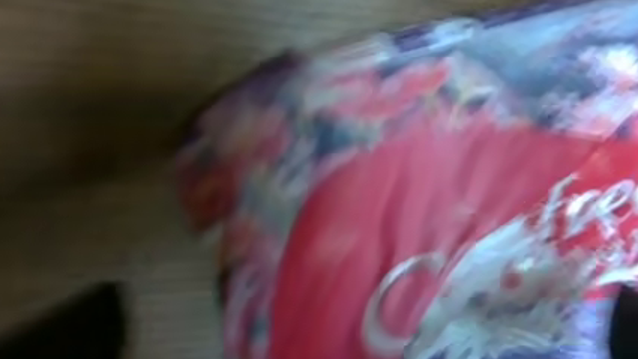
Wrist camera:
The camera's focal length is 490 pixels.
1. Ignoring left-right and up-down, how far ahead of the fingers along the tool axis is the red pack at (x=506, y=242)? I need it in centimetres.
0.6
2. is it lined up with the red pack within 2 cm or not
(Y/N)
N.
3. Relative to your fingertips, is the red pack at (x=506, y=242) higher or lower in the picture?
Higher.
